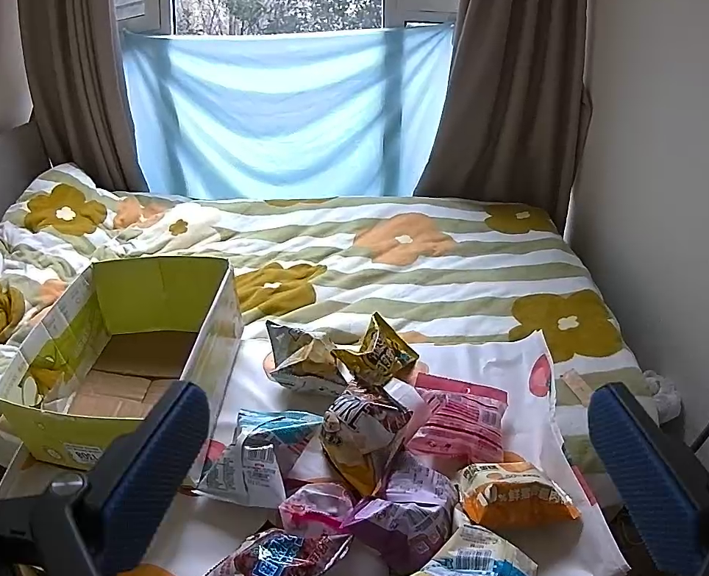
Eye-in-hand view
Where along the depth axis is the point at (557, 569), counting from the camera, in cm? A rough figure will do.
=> Approx. 33 cm
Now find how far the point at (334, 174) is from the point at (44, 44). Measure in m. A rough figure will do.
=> Approx. 1.34 m
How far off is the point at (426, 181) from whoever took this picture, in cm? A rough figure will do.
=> Approx. 157 cm
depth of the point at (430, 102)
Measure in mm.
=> Approx. 1583 mm
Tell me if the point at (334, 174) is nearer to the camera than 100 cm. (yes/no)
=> No
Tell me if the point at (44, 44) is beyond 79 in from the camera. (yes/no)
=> No
